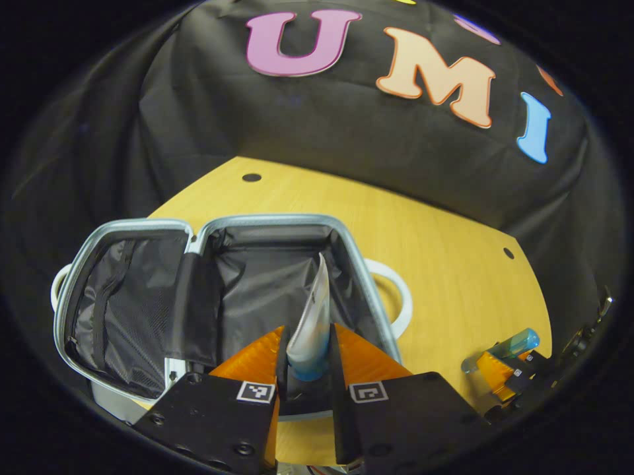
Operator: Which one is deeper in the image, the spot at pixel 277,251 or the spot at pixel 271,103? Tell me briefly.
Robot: The more distant is the spot at pixel 271,103.
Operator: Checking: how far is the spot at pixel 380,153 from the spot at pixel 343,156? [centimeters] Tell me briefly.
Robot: Best guess: 10.5 centimeters.
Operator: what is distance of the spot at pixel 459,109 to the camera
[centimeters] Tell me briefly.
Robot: It's about 35.0 centimeters away.
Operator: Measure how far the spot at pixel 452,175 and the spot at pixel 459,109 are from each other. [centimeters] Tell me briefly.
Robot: It's about 22.9 centimeters.
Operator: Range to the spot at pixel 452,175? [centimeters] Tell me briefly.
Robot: I'd say 50.1 centimeters.
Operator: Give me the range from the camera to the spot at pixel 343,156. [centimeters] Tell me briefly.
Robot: Roughly 56.3 centimeters.
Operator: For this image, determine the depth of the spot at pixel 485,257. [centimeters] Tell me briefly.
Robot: Estimated at 44.1 centimeters.
